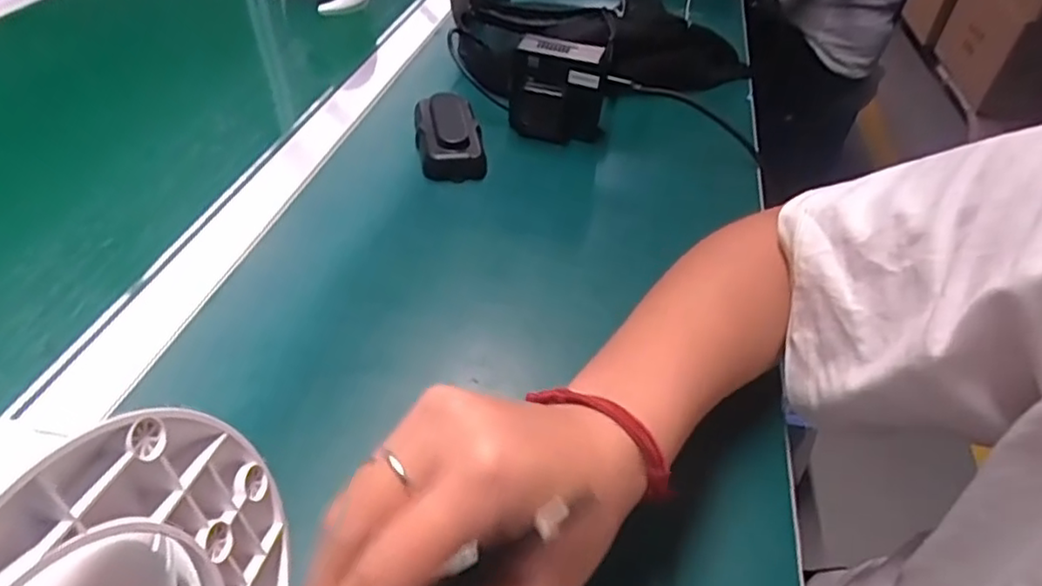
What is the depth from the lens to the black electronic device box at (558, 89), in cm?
54.5
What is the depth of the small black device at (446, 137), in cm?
53.1
